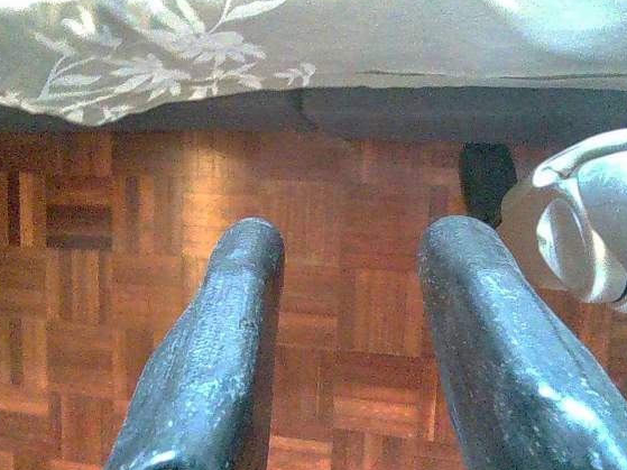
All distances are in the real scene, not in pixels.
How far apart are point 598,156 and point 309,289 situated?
50.6 centimetres

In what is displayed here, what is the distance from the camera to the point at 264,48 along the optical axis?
34.9 centimetres

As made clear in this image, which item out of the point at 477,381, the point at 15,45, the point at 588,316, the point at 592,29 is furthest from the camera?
the point at 588,316

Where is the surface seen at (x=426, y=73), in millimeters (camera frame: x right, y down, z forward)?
(96, -137, 378)

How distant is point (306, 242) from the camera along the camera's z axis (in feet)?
2.40

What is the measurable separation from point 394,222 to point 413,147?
118 mm

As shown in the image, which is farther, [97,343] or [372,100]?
[97,343]

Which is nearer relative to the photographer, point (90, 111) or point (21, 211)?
point (90, 111)

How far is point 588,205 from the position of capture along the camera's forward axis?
10.51 inches

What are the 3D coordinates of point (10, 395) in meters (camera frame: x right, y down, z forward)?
(-0.595, 0.315, 0.903)

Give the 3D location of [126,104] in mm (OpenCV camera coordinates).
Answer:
(-193, -134, 464)

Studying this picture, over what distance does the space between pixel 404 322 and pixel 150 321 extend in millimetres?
441

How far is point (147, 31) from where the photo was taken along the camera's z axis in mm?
319

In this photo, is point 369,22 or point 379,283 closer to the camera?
point 369,22

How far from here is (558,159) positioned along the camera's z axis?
0.33 metres

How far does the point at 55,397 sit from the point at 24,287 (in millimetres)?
219

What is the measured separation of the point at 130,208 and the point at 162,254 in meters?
0.10

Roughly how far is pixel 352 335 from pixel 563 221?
1.579 ft

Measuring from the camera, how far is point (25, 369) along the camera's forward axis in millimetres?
888

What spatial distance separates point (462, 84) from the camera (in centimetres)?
40.1

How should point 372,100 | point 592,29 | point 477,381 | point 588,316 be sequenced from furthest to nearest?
point 588,316 → point 372,100 → point 592,29 → point 477,381

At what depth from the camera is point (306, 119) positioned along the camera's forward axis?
517mm

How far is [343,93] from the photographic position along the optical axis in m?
0.44
